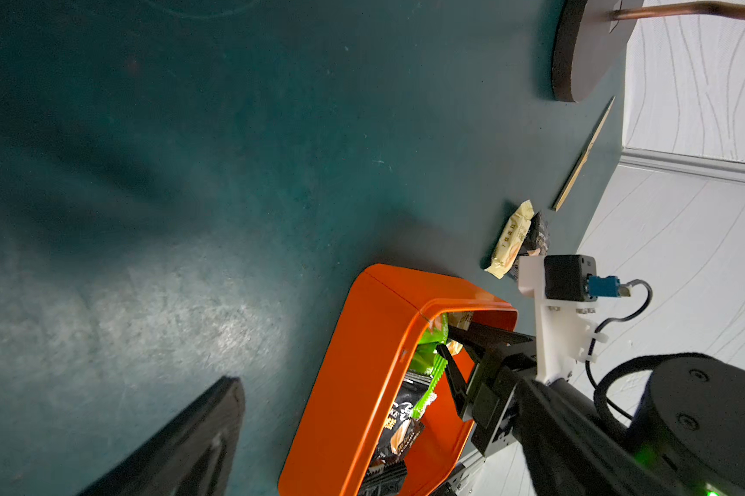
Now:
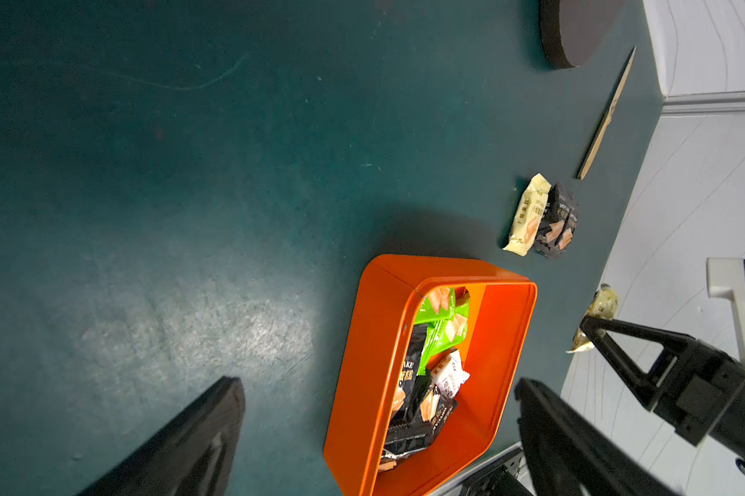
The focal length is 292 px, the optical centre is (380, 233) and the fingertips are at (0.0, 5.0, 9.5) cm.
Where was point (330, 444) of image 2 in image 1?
[287, 474]
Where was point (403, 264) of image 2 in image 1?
[404, 279]
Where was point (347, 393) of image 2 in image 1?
[318, 419]
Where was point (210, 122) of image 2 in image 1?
[206, 68]
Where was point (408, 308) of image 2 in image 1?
[410, 331]
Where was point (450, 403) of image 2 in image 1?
[418, 427]
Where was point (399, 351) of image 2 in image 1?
[394, 378]
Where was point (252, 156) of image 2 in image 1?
[254, 125]
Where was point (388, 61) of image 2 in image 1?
[417, 50]
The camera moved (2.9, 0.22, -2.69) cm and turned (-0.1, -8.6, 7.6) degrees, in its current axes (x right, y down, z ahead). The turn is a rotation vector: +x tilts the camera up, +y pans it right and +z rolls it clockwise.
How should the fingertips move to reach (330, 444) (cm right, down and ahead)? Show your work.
In image 1: (287, 474)
Lens distortion: small
Without the rotation = (287, 474) rotated by (0.1, 8.6, -7.6) degrees = (365, 474)
Parallax in x = 365 - 330 = 35 px
Pixels from centre = 365 - 380 = -15 px
Depth = (focal length * move right - pixels from centre * move ahead) / parallax = (292 * 2.9 - (-15) * (-2.69)) / 35 = (846.8 - 40.35) / 35 = 806.45 / 35 = 23.0 cm
Right of the camera: about -4.0 cm
Down from the camera: about 15.6 cm
From the fingertips = (right, down, depth) - fingertips = (-4.0, 15.6, 23.0) - (0.0, 5.0, 9.5) = (-4.0, 10.6, 13.5) cm
Would closing now pinch that exact spot? no
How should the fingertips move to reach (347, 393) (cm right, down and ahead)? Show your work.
In image 1: (318, 419)
Lens distortion: small
Without the rotation = (318, 419) rotated by (0.1, 8.6, -7.6) degrees = (387, 419)
Parallax in x = 387 - 347 = 40 px
Pixels from centre = 387 - 380 = 7 px
Depth = (focal length * move right - pixels from centre * move ahead) / parallax = (292 * 2.9 - 7 * (-2.69)) / 40 = (846.8 - (-18.83)) / 40 = 865.63 / 40 = 21.6 cm
Right of the camera: about -2.5 cm
Down from the camera: about 11.1 cm
From the fingertips = (right, down, depth) - fingertips = (-2.5, 11.1, 21.6) - (0.0, 5.0, 9.5) = (-2.5, 6.1, 12.1) cm
Would closing now pinch that exact spot? no
